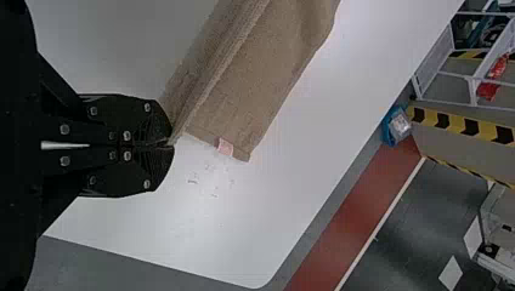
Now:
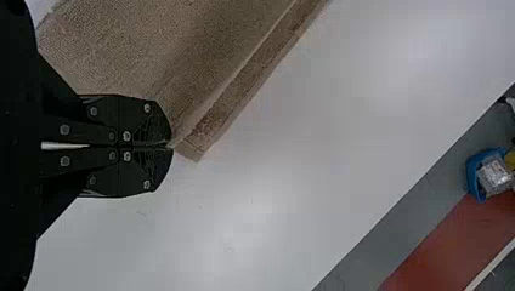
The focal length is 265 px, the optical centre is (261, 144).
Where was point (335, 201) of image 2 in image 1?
[320, 166]
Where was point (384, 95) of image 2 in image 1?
[344, 95]
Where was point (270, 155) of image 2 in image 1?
[283, 144]
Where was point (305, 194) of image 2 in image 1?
[303, 165]
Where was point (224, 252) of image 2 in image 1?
[258, 211]
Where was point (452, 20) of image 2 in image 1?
[379, 43]
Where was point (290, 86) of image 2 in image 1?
[294, 98]
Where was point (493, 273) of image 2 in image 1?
[401, 199]
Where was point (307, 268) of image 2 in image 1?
[305, 212]
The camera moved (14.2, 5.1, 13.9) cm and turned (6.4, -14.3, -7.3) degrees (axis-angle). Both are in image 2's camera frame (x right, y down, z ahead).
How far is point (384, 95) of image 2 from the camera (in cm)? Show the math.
Same point in image 1: (344, 95)
Lens distortion: small
Without the rotation = (344, 95) rotated by (-6.4, 14.3, 7.3) degrees = (427, 138)
Shift in x = 427 − 384 = 43 px
Pixels from centre = 427 − 261 = 166 px
Depth = (focal length × move right − pixels from centre × move ahead) / shift = (265 × 14.2 − 166 × 13.9) / 43 = (3763 − 2307.4) / 43 = 1455.6 / 43 = 33.9 cm
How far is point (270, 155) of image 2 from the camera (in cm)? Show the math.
Same point in image 1: (283, 144)
Lens distortion: small
Without the rotation = (283, 144) rotated by (-6.4, 14.3, 7.3) degrees = (351, 182)
Shift in x = 351 − 270 = 81 px
Pixels from centre = 351 − 261 = 90 px
Depth = (focal length × move right − pixels from centre × move ahead) / shift = (265 × 14.2 − 90 × 13.9) / 81 = (3763 − 1251) / 81 = 2512 / 81 = 31.0 cm
